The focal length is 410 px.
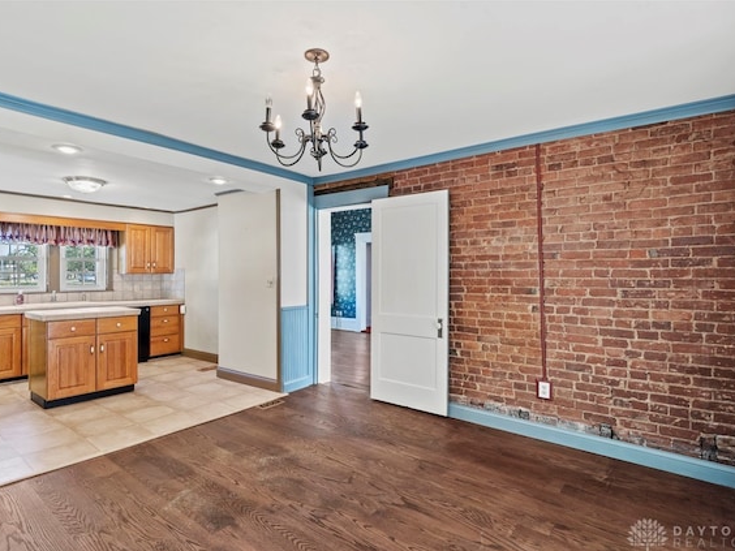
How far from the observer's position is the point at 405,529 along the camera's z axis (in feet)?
7.28

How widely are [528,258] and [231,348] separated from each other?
3.71 m

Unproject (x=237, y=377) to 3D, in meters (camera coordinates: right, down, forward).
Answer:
(-1.64, 1.28, 5.09)

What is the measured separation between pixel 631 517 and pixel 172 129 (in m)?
4.08

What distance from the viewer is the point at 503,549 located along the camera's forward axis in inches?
81.4

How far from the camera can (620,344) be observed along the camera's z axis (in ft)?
10.2

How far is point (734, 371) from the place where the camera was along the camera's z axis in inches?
108

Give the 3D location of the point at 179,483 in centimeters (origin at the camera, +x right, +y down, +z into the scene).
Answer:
(-124, 137, 265)

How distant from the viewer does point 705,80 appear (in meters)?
2.51

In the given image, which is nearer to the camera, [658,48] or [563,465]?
[658,48]

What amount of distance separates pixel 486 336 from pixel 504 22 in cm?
255

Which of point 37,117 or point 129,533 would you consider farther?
point 37,117

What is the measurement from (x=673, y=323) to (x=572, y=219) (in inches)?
39.9

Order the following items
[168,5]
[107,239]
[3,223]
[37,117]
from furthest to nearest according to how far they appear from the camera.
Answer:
[107,239] > [3,223] > [37,117] > [168,5]

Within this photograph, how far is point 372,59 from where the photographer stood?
2201 mm

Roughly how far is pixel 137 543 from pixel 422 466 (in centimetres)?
179

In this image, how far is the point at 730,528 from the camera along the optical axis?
7.46ft

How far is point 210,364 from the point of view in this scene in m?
6.14

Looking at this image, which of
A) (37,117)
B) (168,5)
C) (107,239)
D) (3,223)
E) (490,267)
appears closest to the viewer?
(168,5)

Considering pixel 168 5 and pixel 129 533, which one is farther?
pixel 129 533

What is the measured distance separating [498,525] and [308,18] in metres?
2.75

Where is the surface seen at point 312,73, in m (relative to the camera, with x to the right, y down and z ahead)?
(-0.32, -1.16, 2.33)

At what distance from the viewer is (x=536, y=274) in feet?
11.4
